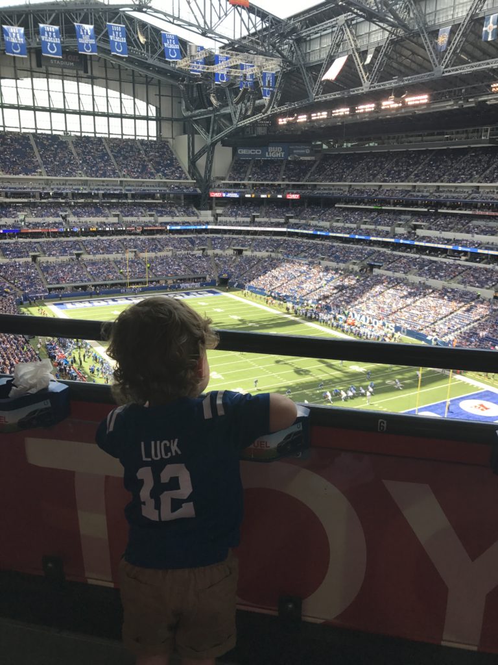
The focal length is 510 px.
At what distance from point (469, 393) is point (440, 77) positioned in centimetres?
2514

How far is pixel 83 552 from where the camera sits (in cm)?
258

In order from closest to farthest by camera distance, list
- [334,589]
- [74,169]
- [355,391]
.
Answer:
1. [334,589]
2. [355,391]
3. [74,169]

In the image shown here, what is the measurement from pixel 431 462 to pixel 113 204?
51.4m

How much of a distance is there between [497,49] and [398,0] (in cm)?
644

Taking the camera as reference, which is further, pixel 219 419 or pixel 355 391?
pixel 355 391

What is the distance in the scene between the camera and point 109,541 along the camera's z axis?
253 cm

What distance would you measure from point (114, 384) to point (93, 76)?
5603cm

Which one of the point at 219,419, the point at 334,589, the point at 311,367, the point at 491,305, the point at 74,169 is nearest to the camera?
the point at 219,419

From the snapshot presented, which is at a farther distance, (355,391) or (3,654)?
(355,391)

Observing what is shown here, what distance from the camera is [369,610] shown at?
7.38 ft

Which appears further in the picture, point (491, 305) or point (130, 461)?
point (491, 305)

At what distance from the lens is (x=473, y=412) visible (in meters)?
7.55

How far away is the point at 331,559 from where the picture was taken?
7.39 ft

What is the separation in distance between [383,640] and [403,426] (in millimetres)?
1018

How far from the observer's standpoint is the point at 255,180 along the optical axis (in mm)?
53906

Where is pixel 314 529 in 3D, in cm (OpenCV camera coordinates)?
(29, 87, 225)

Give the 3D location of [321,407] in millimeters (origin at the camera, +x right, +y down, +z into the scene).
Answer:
(297, 305, 2070)

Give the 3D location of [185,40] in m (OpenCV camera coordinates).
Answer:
(-5.62, -25.66, 44.75)

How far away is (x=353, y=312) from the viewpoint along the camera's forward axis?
29.3 meters

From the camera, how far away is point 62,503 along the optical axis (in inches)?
100

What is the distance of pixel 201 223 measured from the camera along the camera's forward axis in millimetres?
50656

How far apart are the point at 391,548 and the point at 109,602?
56.3 inches
